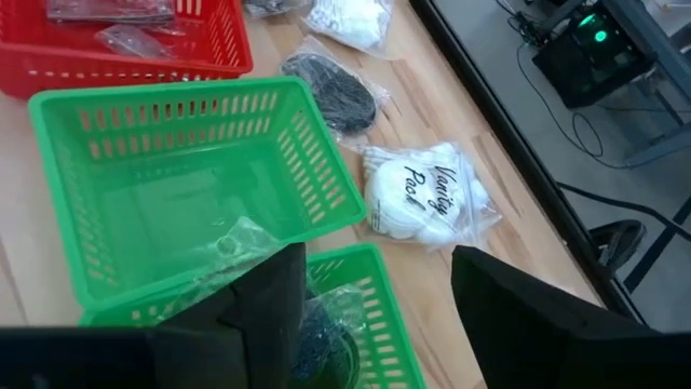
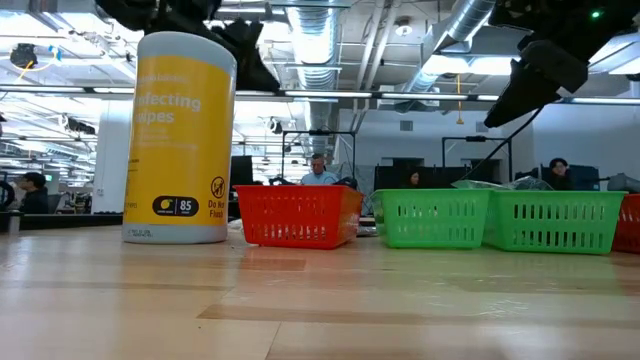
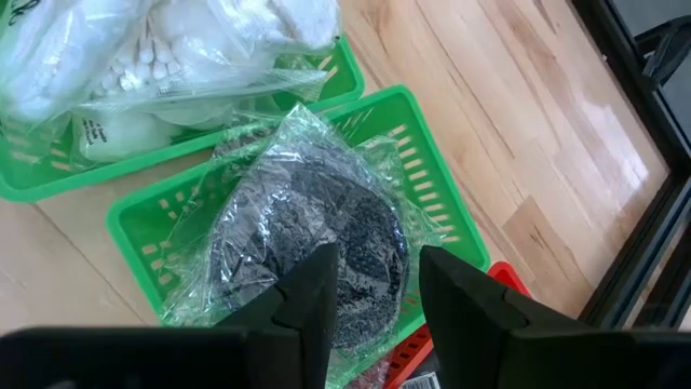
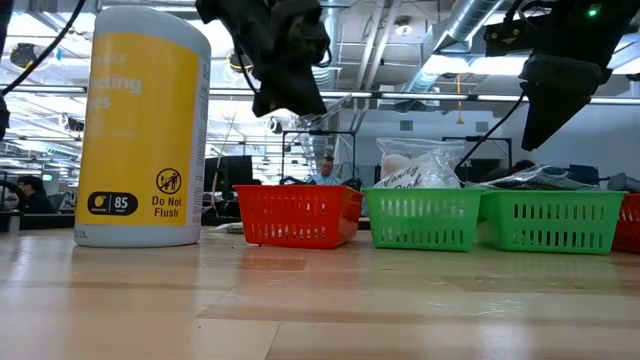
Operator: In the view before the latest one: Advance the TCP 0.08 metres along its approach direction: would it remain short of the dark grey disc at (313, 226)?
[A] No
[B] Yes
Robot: [A] No
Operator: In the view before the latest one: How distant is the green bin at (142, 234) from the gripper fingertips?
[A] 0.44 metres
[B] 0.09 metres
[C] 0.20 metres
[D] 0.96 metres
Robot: [B] 0.09 metres
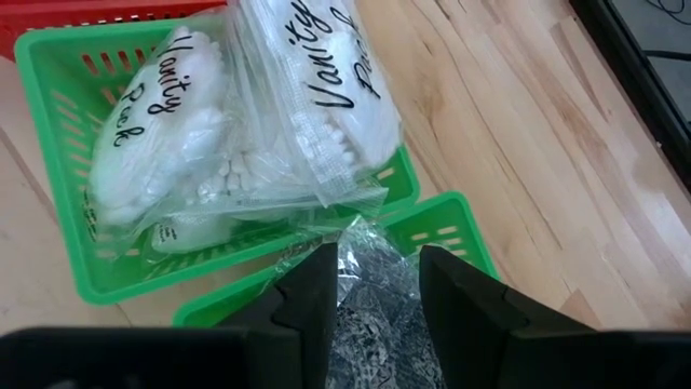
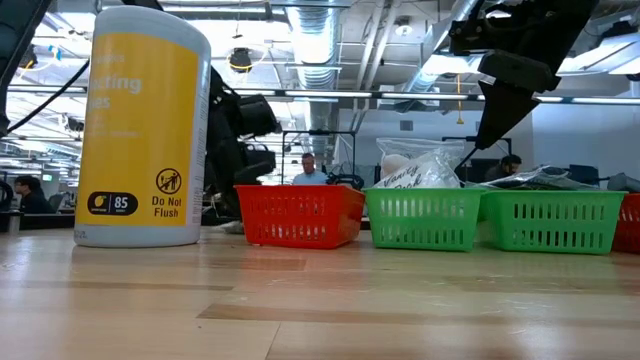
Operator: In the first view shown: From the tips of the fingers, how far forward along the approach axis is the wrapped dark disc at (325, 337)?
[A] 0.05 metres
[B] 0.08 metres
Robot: [A] 0.05 metres
